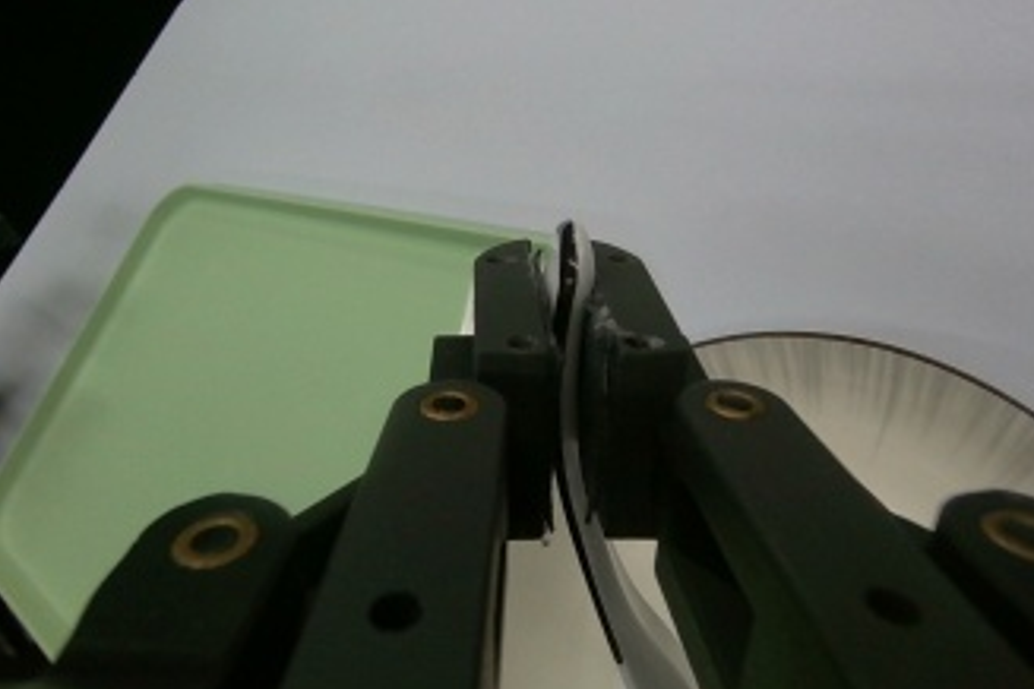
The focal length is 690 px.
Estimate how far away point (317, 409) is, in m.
0.330
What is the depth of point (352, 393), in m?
0.322
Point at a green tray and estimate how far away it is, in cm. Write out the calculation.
Pixel: (279, 301)
Edge pixels: (43, 645), (350, 208)
Size in the image = √((350 - 43)² + (645 - 208)²) = 534 px
True size ≈ 27.5 cm
Depth = focal length × true size / size in the image = 690 × 27.5 / 534 = 35.5 cm
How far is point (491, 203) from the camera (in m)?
0.333
